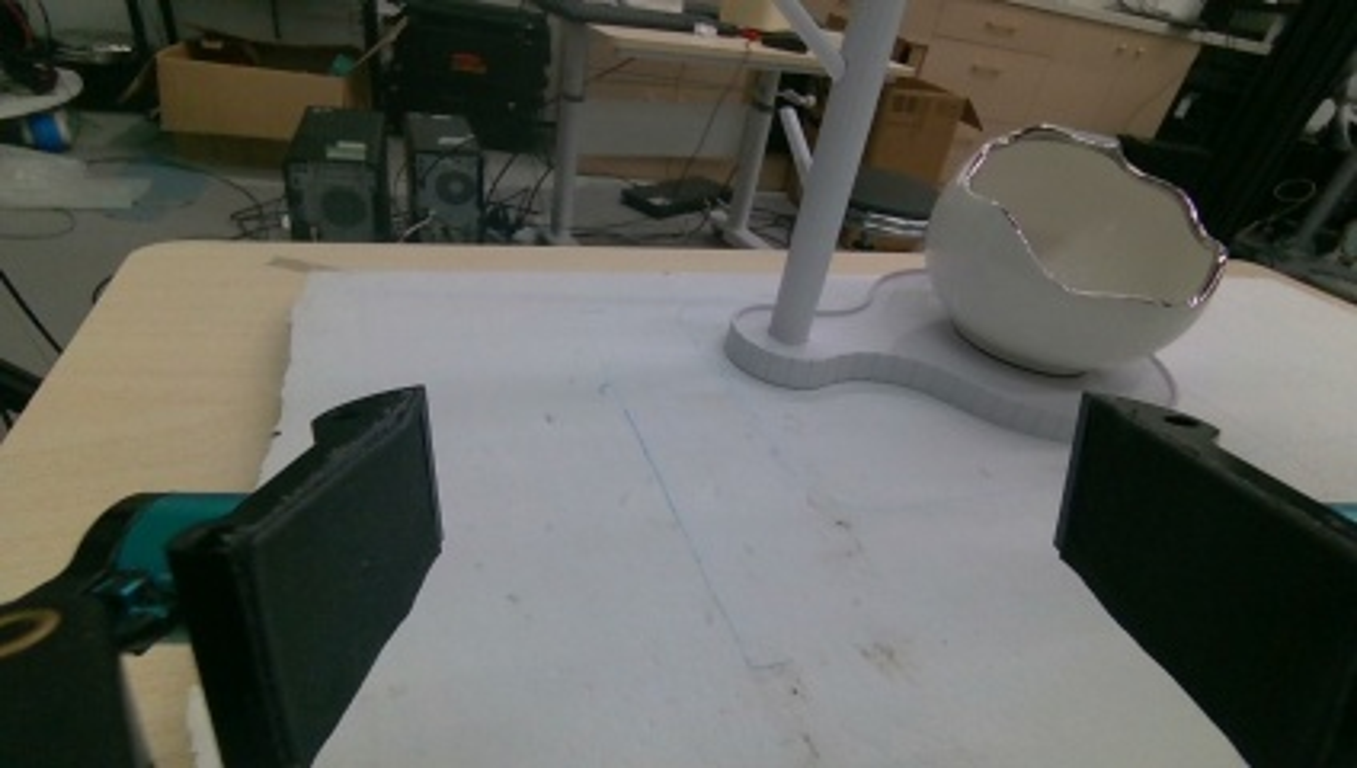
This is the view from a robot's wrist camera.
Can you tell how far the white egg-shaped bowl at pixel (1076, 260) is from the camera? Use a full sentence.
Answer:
The range from the camera to the white egg-shaped bowl at pixel (1076, 260) is 39.5 cm.
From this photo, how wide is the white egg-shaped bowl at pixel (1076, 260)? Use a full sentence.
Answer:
In reality, the white egg-shaped bowl at pixel (1076, 260) is 12.4 cm wide.
